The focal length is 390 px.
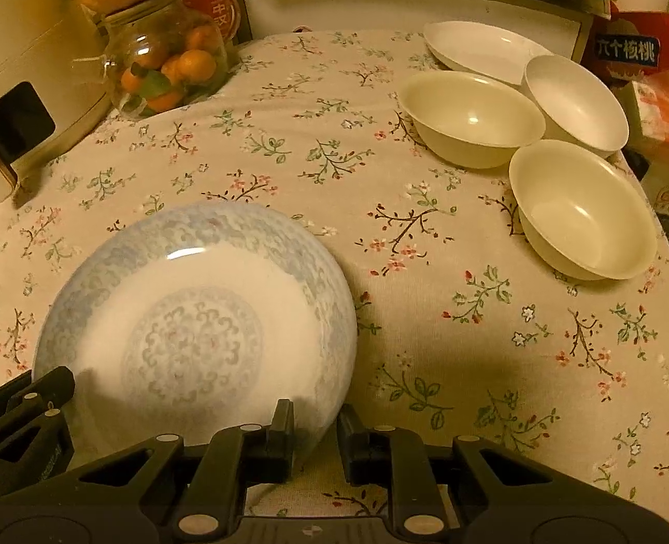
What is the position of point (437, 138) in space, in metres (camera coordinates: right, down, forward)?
(0.071, -0.093, 0.247)

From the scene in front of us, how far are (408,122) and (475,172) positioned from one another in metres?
0.08

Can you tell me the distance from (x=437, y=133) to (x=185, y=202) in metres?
0.18

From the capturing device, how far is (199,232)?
19.3 cm

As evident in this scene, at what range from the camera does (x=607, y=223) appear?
8.86 inches

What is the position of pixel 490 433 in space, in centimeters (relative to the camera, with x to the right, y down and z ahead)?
(7.9, 7.8, 16.8)

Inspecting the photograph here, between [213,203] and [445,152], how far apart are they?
0.17 m

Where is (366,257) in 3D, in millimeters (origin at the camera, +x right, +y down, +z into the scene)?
(19, -9, 229)

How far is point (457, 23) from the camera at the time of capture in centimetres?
39.2

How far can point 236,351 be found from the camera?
16.6 centimetres

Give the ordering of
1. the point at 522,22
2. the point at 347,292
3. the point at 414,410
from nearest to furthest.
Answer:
1. the point at 347,292
2. the point at 414,410
3. the point at 522,22

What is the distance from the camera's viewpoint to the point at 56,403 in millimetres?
131

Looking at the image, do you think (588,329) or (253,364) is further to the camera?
(588,329)

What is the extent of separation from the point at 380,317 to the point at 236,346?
80 mm

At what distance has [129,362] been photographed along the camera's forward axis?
0.17m

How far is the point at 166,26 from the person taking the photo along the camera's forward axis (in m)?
0.29

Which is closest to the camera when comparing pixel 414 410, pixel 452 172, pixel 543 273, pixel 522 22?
pixel 414 410

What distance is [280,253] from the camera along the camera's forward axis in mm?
180

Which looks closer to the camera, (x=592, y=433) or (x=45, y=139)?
(x=592, y=433)

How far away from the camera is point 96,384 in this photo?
157 millimetres

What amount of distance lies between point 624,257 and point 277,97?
31.1cm

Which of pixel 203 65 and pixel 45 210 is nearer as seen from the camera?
pixel 45 210

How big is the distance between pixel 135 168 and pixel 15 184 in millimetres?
137
